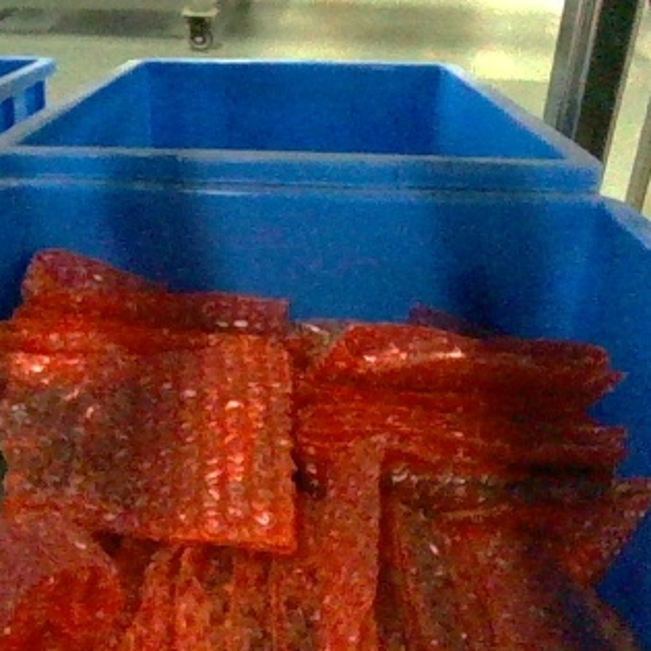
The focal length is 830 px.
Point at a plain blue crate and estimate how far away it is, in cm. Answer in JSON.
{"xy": [404, 127], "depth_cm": 91.8}
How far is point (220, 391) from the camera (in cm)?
37.1
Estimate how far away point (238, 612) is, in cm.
27.9
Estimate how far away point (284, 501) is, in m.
0.319
